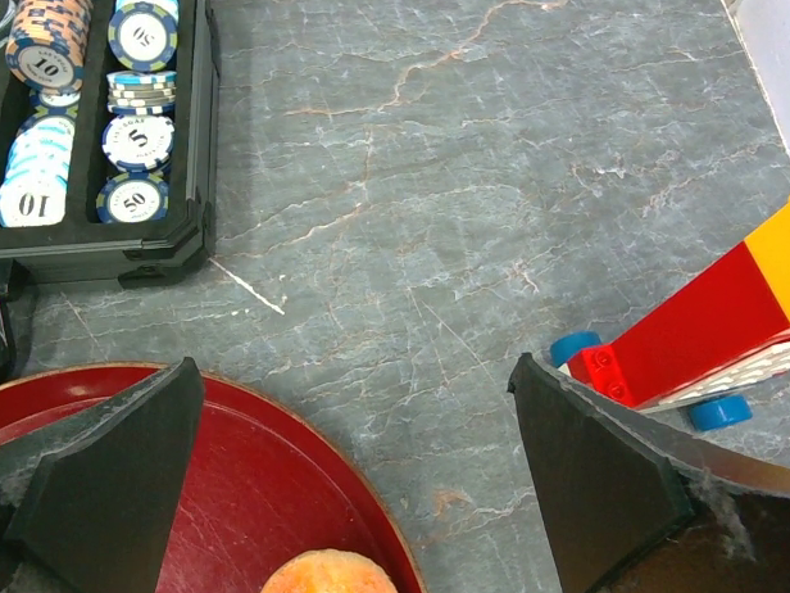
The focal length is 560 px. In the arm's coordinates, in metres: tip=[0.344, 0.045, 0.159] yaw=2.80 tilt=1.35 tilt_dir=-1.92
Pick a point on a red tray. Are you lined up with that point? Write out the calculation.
Red tray: at (276, 499)
Spot straight below the gripper: (349, 460)
Gap right in the image ≈ -0.035 m
Gap up in the image ≈ -0.016 m
Image right, in the arm's axes = (cos(yaw), sin(yaw)) = (cos(2.80), sin(2.80)) = (-0.942, 0.335)
Image up, in the arm's axes = (-sin(yaw), cos(yaw)) = (-0.335, -0.942)
Move = gap right × image right + gap up × image up = -0.035 × (-0.942, 0.335) + (-0.016) × (-0.335, -0.942) = (0.038, 0.003) m
New position = tip + move = (0.344, 0.045) + (0.038, 0.003) = (0.382, 0.048) m
Distance to move = √(0.038² + 0.003²) = 0.038 m
Lined up (within 0.02 m)? 0.038 ≥ 0.02, so no
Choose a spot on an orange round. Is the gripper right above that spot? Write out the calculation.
Orange round: at (330, 582)
Spot straight below the gripper: (349, 460)
Gap right in the image ≈ -0.007 m
Gap up in the image ≈ -0.051 m
Image right, in the arm's axes = (cos(yaw), sin(yaw)) = (cos(2.80), sin(2.80)) = (-0.942, 0.335)
Image up, in the arm's axes = (-sin(yaw), cos(yaw)) = (-0.335, -0.942)
Move = gap right × image right + gap up × image up = -0.007 × (-0.942, 0.335) + (-0.051) × (-0.335, -0.942) = (0.024, 0.046) m
New position = tip + move = (0.344, 0.045) + (0.024, 0.046) = (0.368, 0.091) m
Distance to move = √(0.024² + 0.046²) = 0.052 m
Lined up (within 0.02 m)? 0.052 ≥ 0.02, so no
